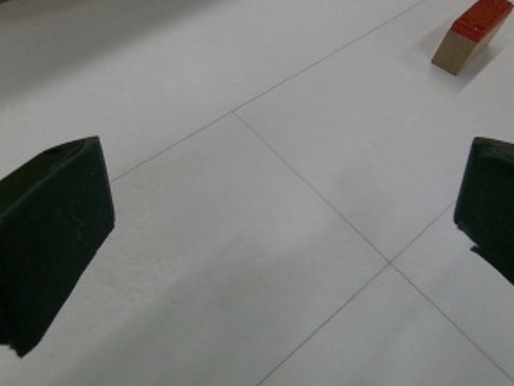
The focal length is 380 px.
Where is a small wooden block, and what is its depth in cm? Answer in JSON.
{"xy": [472, 30], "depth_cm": 17.4}
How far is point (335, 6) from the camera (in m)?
0.22
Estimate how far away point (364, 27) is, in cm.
21.0
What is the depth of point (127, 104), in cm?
17.4
